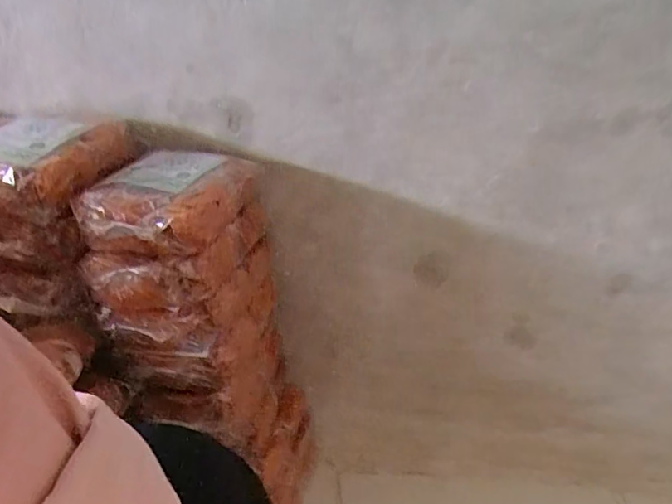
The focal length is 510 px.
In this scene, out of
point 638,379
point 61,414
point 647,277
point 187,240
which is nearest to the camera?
point 61,414

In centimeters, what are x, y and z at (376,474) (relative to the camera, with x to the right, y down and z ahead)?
(6.1, 33.7, 77.6)

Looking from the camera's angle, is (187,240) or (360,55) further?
(360,55)

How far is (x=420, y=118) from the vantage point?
1.799 ft

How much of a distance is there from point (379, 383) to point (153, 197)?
1.404ft

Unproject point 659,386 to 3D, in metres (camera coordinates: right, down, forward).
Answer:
(0.424, 0.177, 0.673)

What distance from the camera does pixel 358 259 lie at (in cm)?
63.8

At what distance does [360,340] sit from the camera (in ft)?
2.334

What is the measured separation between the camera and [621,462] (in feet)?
2.356

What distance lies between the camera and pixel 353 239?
24.48 inches

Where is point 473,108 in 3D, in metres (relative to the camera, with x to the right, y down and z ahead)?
(0.147, -0.155, 0.552)

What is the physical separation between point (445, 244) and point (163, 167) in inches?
12.91

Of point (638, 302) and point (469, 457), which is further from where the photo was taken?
point (469, 457)

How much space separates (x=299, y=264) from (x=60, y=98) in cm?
35.0

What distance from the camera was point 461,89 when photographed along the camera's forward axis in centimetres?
56.6

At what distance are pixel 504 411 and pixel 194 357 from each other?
448 millimetres

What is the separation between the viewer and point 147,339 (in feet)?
1.682

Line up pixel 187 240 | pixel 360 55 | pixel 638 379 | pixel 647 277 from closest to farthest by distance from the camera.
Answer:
pixel 187 240 → pixel 360 55 → pixel 647 277 → pixel 638 379

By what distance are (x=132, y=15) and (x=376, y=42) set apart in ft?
0.884

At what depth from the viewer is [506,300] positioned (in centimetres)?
64.4

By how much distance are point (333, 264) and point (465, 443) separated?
1.117 feet

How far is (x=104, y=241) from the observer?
472mm

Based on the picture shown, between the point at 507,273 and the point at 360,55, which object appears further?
the point at 507,273
